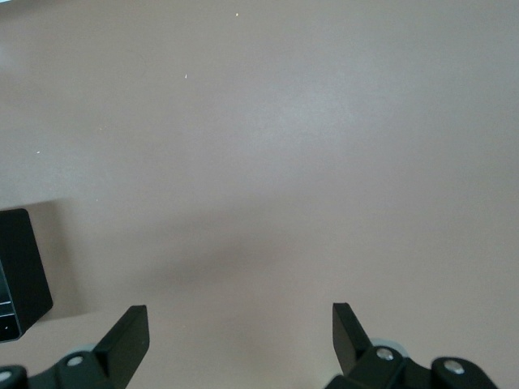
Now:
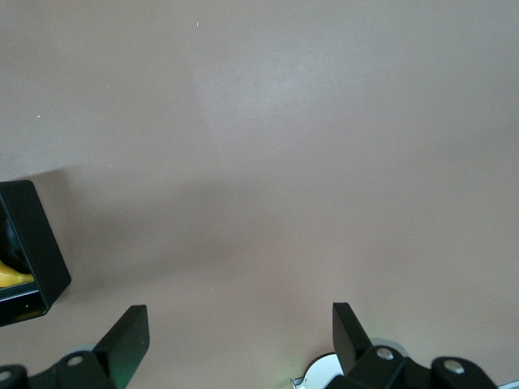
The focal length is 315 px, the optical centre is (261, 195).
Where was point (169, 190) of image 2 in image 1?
[149, 227]
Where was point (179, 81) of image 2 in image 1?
[166, 127]
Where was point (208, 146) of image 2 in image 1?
[189, 188]
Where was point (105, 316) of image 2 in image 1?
[82, 342]
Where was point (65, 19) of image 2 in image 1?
[69, 68]
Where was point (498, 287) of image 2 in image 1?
[486, 355]
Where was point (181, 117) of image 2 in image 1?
[165, 159]
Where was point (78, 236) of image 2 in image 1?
[63, 263]
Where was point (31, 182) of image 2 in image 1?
[26, 211]
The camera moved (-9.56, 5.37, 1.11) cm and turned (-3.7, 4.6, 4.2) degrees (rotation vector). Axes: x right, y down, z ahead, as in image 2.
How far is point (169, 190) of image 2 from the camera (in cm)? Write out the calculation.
In image 1: (149, 227)
Lens distortion: small
With the camera's turn undone = (149, 227) rotated by (3.7, -4.6, -4.2) degrees = (122, 217)
Shift in x = 122 - 169 = -47 px
Pixels from centre = 122 - 261 = -139 px
Depth = (focal length * move right - pixels from centre * move ahead) / shift = (315 * (-9.56) - (-139) * 1.11) / (-47) = (-3011.4 - (-154.29)) / (-47) = -2857.11 / (-47) = 60.8 cm
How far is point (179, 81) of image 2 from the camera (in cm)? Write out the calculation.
In image 1: (166, 127)
Lens distortion: small
With the camera's turn undone = (166, 127) rotated by (3.7, -4.6, -4.2) degrees = (130, 112)
Shift in x = 130 - 179 = -49 px
Pixels from centre = 130 - 261 = -131 px
Depth = (focal length * move right - pixels from centre * move ahead) / shift = (315 * (-9.56) - (-131) * 1.11) / (-49) = (-3011.4 - (-145.41)) / (-49) = -2865.99 / (-49) = 58.5 cm
